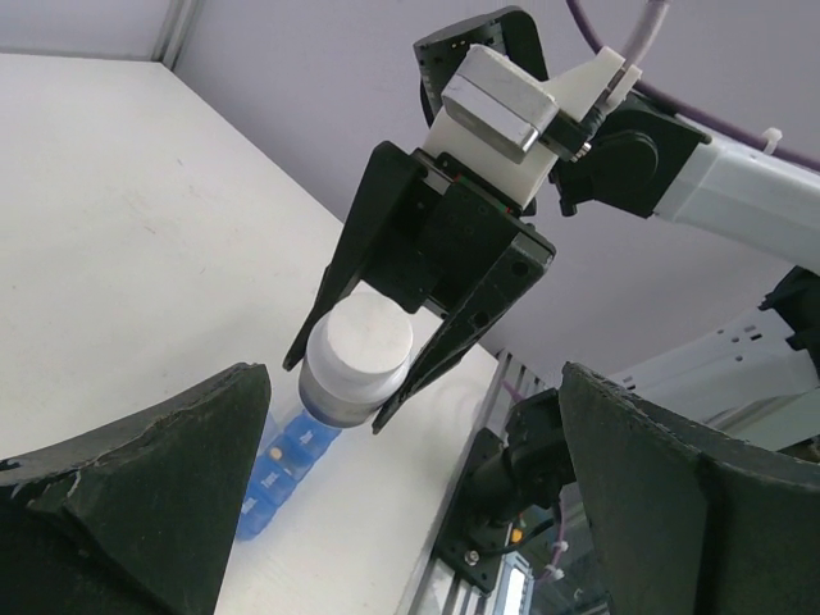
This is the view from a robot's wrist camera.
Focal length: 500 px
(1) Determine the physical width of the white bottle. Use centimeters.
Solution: 4.7
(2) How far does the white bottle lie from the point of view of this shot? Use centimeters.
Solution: 21.2
